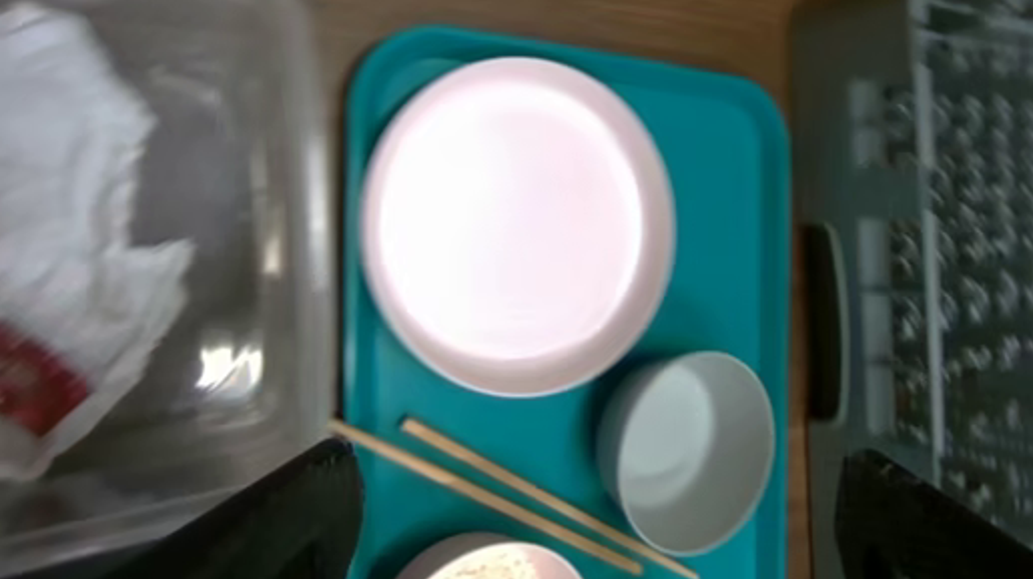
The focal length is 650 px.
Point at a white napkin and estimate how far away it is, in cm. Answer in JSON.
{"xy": [59, 279], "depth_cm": 24.8}
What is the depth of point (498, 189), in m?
0.367
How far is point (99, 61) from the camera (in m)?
0.244
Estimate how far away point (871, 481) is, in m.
0.085
